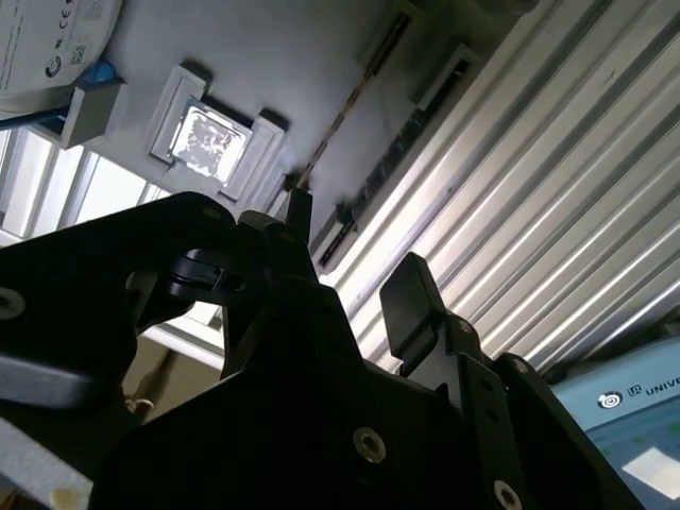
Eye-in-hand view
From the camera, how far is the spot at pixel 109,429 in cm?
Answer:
around 6.2cm
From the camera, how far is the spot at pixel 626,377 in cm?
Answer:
around 29.5cm
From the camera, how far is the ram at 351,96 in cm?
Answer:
around 22.9cm
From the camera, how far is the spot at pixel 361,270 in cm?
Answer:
around 29.1cm
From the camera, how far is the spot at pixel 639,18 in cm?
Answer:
around 21.7cm
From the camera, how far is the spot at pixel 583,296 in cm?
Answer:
around 30.0cm
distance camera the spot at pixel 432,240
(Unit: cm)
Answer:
around 27.9cm
